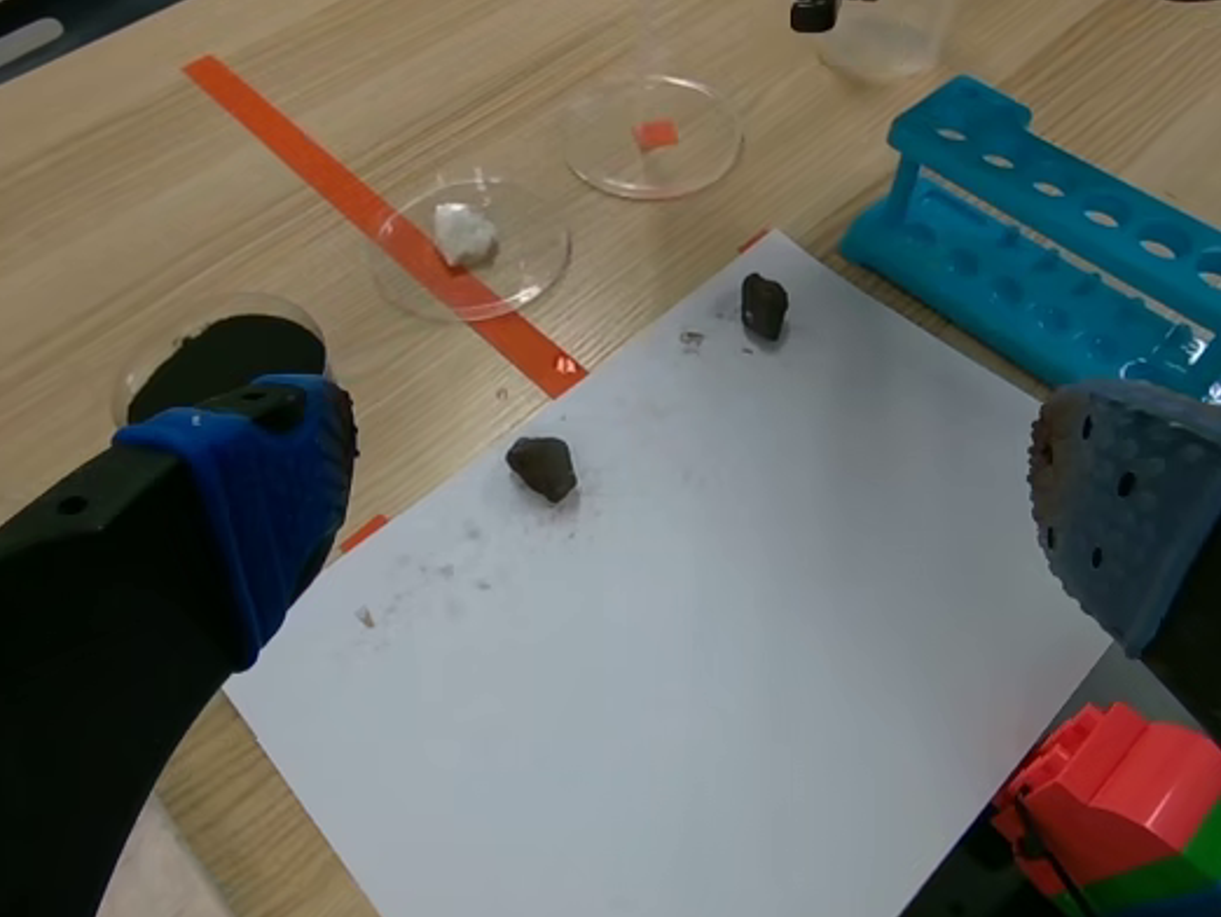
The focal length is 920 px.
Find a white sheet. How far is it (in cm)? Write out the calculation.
Location: (747, 614)
Edge pixels: (530, 424), (898, 911)
Size in the image = √((898 − 530)² + (911 − 424)²) = 610 px
Physical size ≈ 21.1 cm
Depth = focal length × physical size / size in the image = 920 × 21.1 / 610 = 31.8 cm
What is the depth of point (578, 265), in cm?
42.3
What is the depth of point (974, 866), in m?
0.288
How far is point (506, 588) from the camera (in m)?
0.332
